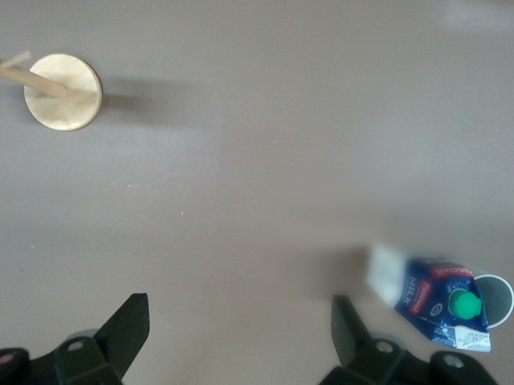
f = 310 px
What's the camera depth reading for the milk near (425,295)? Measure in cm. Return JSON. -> {"result_cm": 38.5}
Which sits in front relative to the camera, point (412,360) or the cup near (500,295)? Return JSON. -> {"result": "point (412,360)"}
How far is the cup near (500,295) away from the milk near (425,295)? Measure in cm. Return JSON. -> {"result_cm": 18.3}
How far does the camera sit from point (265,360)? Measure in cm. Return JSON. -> {"result_cm": 56.1}
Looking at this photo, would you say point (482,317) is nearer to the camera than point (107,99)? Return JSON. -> {"result": true}
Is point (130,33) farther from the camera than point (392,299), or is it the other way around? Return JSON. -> {"result": "point (130,33)"}
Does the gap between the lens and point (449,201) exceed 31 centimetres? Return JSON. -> {"result": true}
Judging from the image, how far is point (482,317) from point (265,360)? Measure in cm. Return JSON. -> {"result_cm": 35.7}
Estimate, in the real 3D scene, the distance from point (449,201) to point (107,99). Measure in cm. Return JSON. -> {"result_cm": 61.1}
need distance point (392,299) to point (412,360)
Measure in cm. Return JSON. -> {"result_cm": 38.0}
